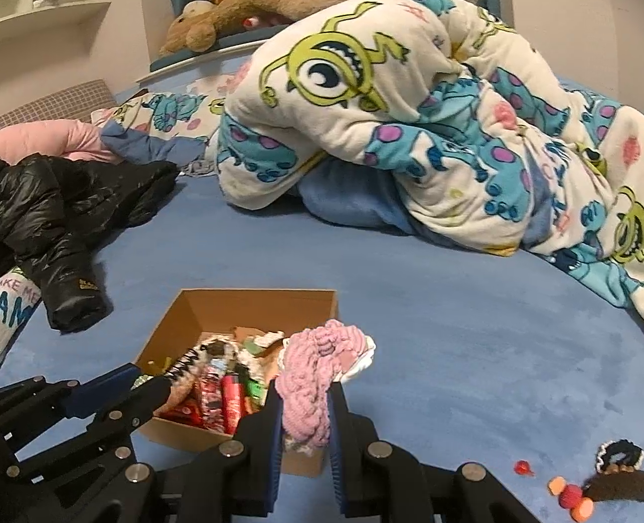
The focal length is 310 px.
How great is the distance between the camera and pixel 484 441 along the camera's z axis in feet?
0.779

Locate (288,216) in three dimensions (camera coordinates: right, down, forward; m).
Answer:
(-0.074, -0.102, 0.677)

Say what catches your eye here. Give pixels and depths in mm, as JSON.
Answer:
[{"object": "open cardboard box", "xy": [204, 312], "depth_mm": 378}, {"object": "pink knitted scrunchie", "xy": [310, 362], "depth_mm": 123}]

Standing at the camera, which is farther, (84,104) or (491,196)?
(84,104)

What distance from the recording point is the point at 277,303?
34.8cm

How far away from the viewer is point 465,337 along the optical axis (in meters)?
0.354

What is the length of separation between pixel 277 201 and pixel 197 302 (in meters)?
0.437

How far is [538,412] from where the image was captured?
0.814 ft

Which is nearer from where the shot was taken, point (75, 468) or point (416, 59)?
point (75, 468)

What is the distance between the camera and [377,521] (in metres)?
0.189

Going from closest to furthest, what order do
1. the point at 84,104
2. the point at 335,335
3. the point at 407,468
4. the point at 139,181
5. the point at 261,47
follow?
the point at 407,468
the point at 335,335
the point at 261,47
the point at 139,181
the point at 84,104

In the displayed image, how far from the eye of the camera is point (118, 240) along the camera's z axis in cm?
69.0

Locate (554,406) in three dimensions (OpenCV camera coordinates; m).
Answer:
(0.273, 0.151, 0.248)

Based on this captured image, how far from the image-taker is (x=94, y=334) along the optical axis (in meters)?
0.407

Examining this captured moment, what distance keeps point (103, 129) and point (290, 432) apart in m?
1.295

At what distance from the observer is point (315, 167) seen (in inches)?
22.97

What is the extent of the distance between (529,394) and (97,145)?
1.394 m

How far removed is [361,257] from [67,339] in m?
0.548
